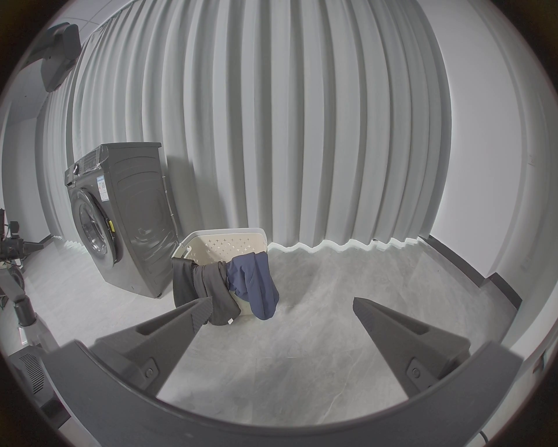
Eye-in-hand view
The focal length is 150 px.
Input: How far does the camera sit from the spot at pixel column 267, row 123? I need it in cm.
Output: Around 82.1 cm
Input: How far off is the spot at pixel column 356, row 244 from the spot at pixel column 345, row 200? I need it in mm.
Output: Around 410 mm
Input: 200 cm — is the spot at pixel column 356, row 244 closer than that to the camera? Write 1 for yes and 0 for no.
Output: 1
